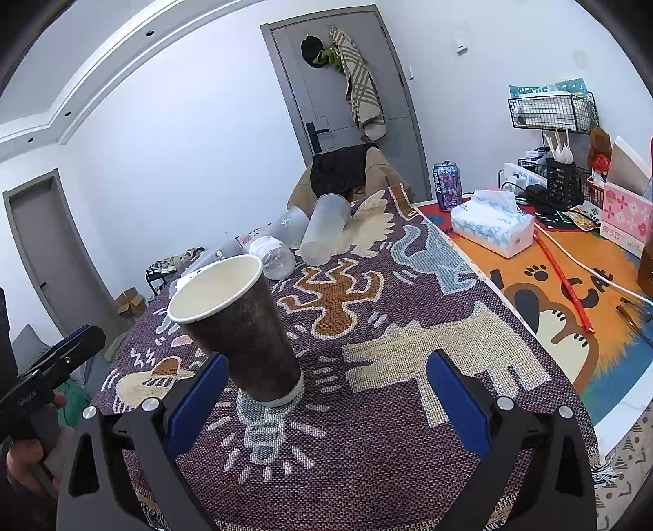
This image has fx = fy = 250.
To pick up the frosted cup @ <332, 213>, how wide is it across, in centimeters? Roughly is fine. 7
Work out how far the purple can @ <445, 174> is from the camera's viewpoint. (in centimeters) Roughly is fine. 48
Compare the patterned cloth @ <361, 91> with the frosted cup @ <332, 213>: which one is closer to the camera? frosted cup
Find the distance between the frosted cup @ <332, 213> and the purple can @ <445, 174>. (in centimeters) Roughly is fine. 28
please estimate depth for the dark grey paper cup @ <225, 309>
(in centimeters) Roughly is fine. 15
